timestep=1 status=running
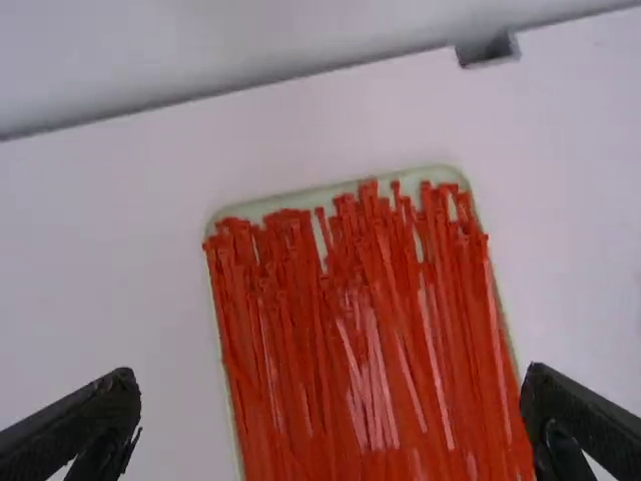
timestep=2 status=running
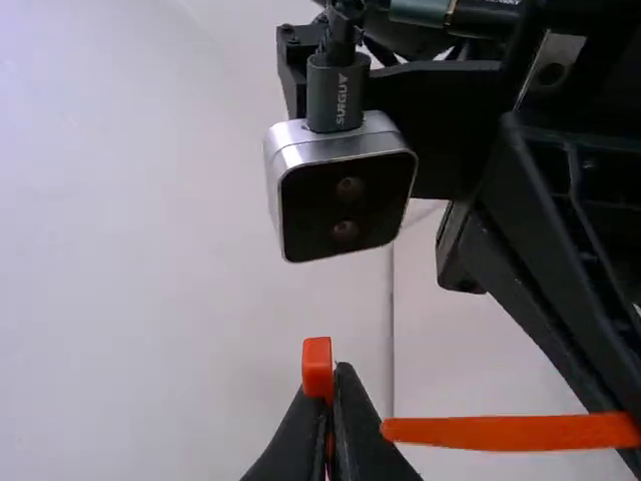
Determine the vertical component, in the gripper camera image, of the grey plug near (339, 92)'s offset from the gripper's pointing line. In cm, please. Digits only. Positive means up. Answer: +6.3
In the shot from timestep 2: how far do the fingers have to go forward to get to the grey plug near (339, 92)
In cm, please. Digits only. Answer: 4.1
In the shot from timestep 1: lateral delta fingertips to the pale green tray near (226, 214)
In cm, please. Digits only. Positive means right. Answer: -10.1
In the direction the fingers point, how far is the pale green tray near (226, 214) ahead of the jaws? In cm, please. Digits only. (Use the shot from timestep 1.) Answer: 28.8
